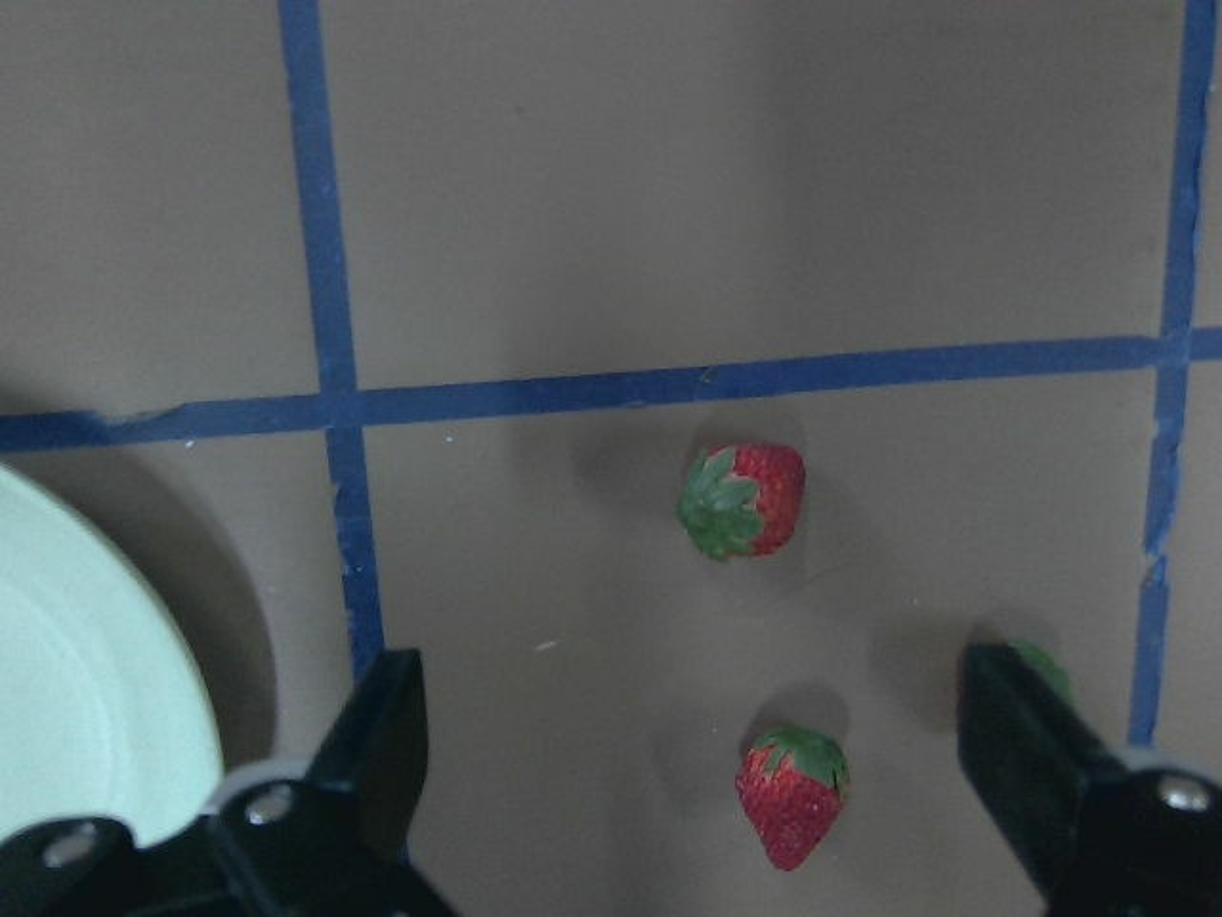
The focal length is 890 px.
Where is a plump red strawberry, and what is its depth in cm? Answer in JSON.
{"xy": [791, 782], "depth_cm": 24.8}
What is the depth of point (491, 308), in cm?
23.9
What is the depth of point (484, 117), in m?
0.229
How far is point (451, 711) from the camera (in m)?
0.262
